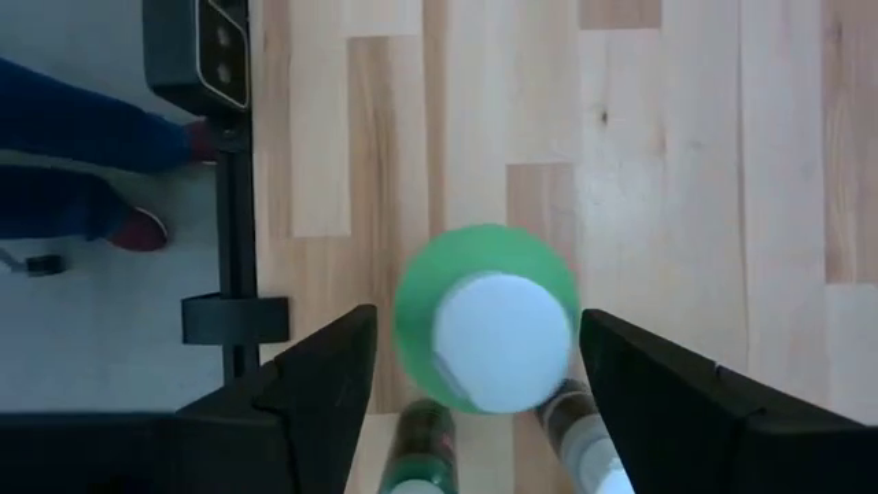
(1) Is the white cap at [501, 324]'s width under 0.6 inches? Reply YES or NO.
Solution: NO
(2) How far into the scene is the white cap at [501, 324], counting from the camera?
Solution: 3.3 inches
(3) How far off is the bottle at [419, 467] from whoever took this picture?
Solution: 7.0 inches
